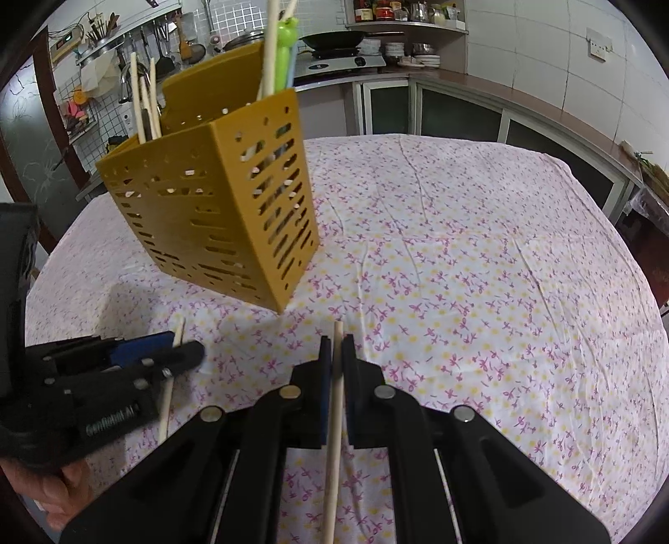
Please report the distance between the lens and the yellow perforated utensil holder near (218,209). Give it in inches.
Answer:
roughly 4.6 inches
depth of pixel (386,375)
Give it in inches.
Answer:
roughly 5.5 inches
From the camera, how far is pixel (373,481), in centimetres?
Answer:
roughly 10.2 centimetres
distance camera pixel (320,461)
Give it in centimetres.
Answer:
roughly 11.2 centimetres
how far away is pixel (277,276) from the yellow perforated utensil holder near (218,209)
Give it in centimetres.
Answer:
roughly 6.0 centimetres
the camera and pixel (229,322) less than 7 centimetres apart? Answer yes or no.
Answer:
no
